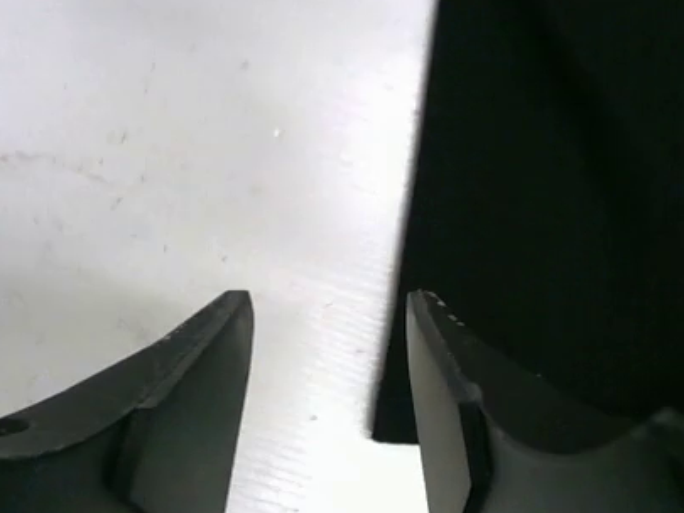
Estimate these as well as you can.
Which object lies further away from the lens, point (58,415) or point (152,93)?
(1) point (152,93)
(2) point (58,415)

(1)

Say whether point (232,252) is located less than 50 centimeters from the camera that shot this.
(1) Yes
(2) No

(1)

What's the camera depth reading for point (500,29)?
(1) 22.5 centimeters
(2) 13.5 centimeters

(1)

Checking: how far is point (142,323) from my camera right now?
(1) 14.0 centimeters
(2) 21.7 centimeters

(2)

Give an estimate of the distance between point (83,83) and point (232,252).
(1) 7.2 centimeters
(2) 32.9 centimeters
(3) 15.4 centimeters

(1)

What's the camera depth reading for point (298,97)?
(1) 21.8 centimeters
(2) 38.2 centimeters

(1)

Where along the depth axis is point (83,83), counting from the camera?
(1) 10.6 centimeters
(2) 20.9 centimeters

(2)

